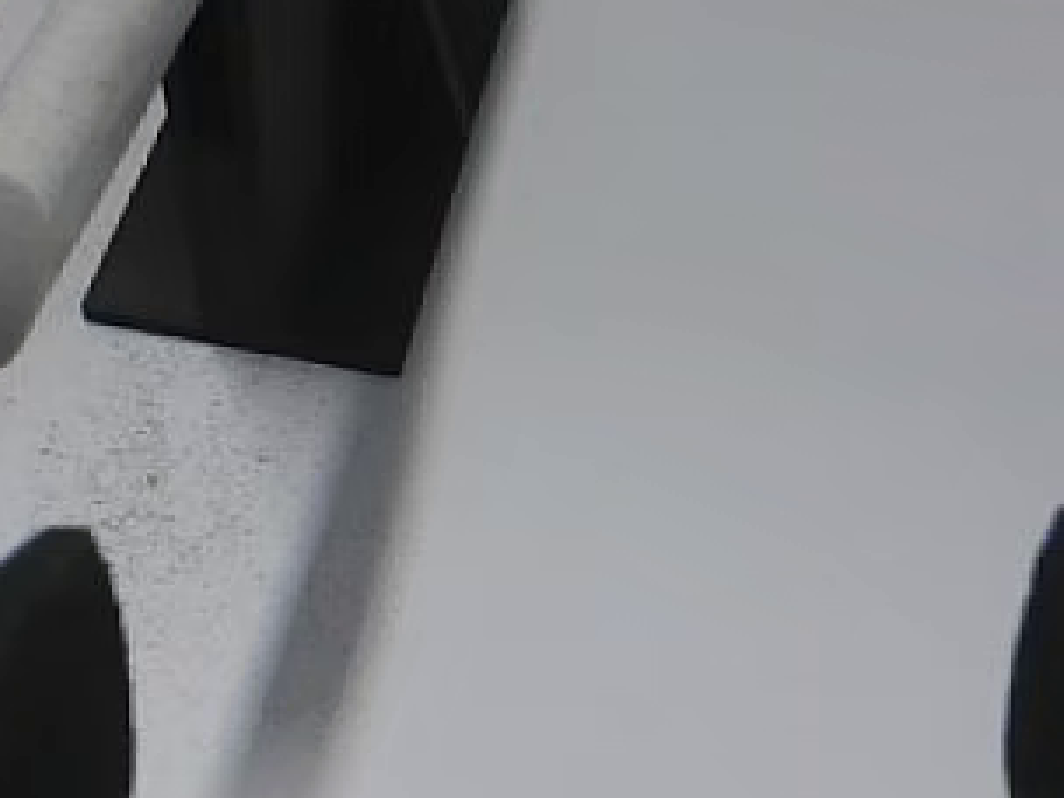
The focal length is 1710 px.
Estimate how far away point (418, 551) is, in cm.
38.4
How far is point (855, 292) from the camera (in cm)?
43.8
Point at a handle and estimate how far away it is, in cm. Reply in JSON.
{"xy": [8, 218], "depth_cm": 24.8}
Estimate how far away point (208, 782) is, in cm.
34.9
